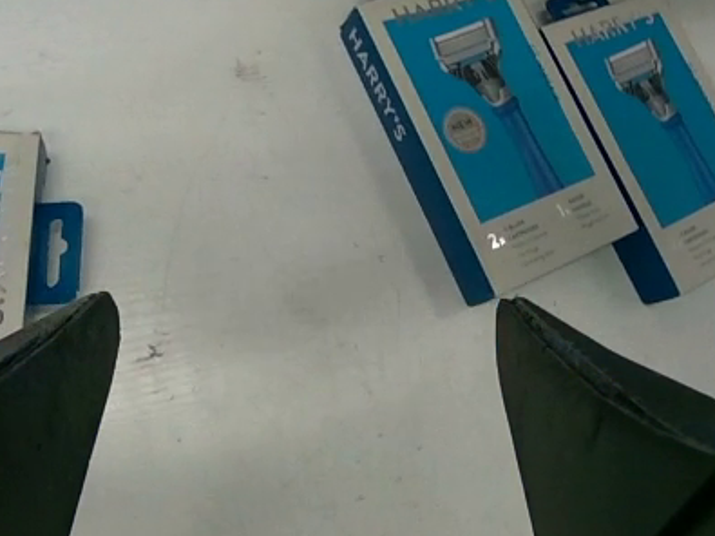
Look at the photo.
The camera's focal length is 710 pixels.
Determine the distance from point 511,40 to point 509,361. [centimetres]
About 34.2 centimetres apart.
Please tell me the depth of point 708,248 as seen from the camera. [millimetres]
It's roughly 453 millimetres from the lens.
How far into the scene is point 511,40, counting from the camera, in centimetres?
Estimated at 43.8 centimetres.
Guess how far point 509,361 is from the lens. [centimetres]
Close to 14.4 centimetres.
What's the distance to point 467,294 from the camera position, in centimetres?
I'd say 41.9 centimetres.
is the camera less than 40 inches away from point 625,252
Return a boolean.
True
